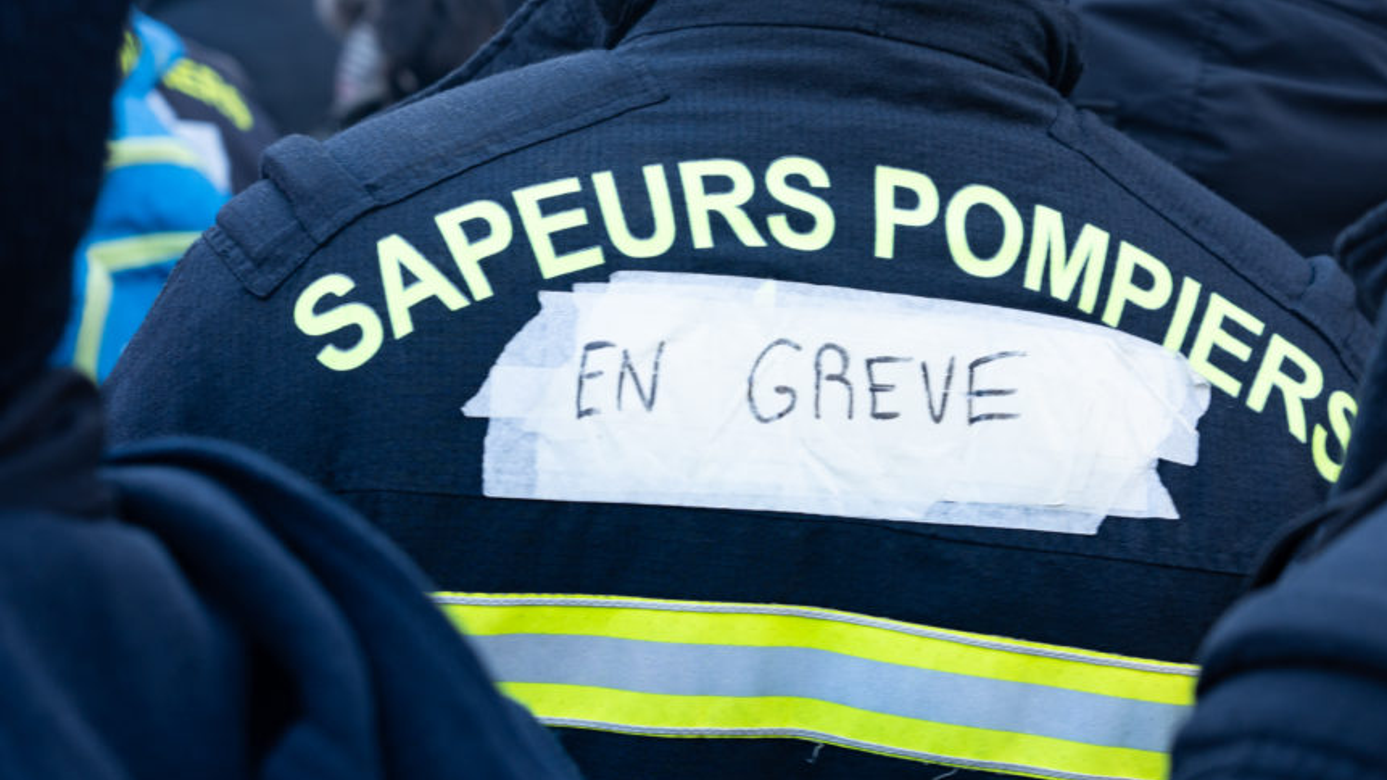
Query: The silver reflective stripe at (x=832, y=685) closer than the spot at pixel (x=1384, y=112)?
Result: yes
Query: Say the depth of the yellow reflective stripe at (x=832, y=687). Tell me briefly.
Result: About 45.5in from the camera.
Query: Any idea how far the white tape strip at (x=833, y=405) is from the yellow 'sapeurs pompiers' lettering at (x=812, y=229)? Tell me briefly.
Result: They're about 3.0in apart.
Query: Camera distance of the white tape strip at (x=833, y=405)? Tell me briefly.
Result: 46.0in, roughly.
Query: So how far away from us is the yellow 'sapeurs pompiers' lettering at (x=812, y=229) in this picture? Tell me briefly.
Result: 46.9in.
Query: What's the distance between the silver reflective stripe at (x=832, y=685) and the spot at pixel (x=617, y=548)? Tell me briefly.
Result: Looks like 4.0in.
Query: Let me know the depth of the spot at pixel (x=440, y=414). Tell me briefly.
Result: About 45.1in.
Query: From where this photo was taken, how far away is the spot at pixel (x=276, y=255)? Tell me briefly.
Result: I'd estimate 45.7in.
